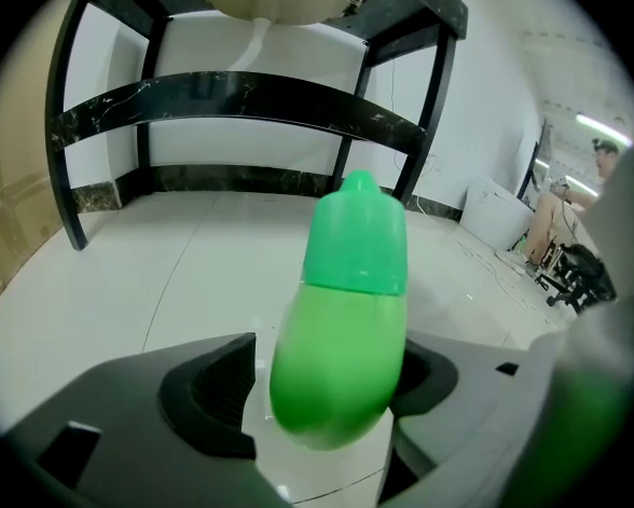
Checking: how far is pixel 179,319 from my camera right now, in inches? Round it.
8 in
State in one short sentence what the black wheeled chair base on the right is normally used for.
It normally supports a seat and lets it roll across the floor.
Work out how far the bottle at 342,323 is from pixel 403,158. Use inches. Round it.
43 in
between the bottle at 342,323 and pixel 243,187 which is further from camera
pixel 243,187
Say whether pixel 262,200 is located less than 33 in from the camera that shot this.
yes
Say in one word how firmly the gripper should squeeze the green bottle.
Gently
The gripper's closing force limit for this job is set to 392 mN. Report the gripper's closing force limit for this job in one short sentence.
The closing force limit is 392 mN.
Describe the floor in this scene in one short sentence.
The floor is made of shiny white tiles.
